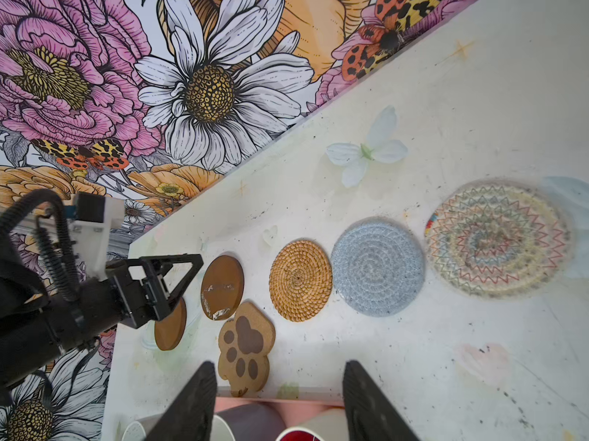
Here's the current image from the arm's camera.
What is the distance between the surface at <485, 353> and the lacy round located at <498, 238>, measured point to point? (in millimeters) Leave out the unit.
97
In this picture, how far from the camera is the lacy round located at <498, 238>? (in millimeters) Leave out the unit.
238
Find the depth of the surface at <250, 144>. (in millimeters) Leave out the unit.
516
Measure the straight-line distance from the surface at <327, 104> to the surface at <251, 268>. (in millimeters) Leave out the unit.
294
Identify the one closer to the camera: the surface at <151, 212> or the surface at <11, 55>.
surface at <11, 55>
